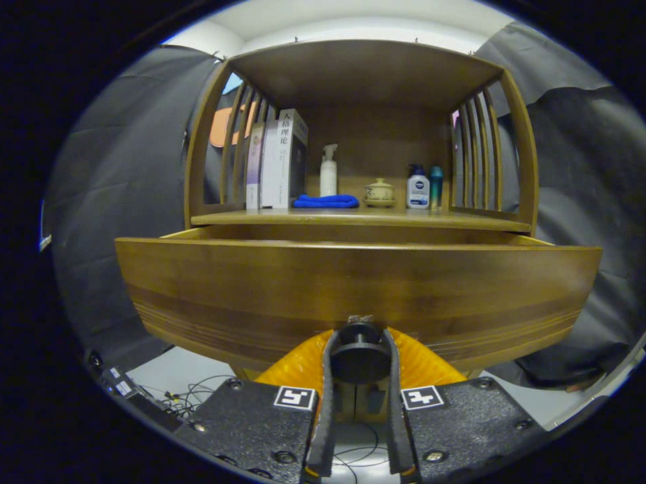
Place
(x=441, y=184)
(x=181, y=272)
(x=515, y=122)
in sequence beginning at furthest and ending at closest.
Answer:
(x=441, y=184) → (x=515, y=122) → (x=181, y=272)

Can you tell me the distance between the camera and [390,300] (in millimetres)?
137

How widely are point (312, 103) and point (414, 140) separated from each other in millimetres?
329

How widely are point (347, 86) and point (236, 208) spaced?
0.430 meters

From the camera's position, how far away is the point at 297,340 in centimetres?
15.2

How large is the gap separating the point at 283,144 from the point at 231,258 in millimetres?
374

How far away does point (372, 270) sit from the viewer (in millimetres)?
136

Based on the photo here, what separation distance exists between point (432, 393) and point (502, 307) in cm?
12.8

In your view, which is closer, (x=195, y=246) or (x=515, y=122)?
(x=195, y=246)

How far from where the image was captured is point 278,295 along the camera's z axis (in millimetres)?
148

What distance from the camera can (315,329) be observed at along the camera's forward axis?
0.148 m

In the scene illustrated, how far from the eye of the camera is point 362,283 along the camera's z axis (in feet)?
0.453

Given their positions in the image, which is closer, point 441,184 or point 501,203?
point 501,203

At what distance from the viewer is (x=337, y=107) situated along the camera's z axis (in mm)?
529

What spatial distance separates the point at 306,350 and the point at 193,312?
0.409 feet

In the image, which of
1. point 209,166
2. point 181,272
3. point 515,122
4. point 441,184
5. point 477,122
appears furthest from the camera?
point 209,166

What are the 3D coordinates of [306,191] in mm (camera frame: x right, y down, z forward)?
(-50, -162, 602)

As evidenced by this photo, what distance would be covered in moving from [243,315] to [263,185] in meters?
0.372

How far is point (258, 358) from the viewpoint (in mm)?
161

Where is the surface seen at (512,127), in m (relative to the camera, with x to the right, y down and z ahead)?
(0.852, -0.658, 0.569)

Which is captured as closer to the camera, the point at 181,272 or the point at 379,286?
the point at 379,286

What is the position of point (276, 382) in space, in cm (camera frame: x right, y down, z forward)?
(-2.6, 7.5, 7.9)

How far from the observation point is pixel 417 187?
0.513 metres
